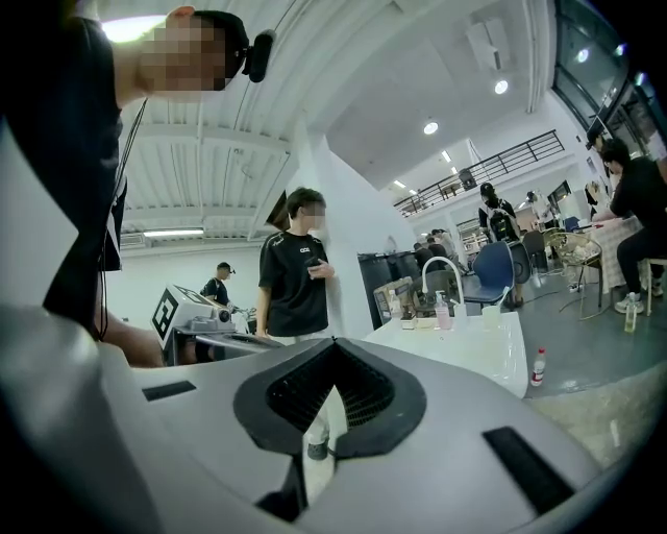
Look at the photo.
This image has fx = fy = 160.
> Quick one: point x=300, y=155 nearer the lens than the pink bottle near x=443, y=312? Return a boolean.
False
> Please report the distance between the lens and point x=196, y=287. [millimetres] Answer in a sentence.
Point x=196, y=287 appears at a camera distance of 2994 millimetres.
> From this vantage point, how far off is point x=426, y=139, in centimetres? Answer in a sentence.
Seen from the camera, point x=426, y=139 lies at a depth of 440.9 centimetres.
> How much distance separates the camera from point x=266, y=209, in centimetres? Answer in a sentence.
Point x=266, y=209 appears at a camera distance of 261.6 centimetres.
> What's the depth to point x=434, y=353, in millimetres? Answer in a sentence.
The distance from the camera to point x=434, y=353 is 537 millimetres.
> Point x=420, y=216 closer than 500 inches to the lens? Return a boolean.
True
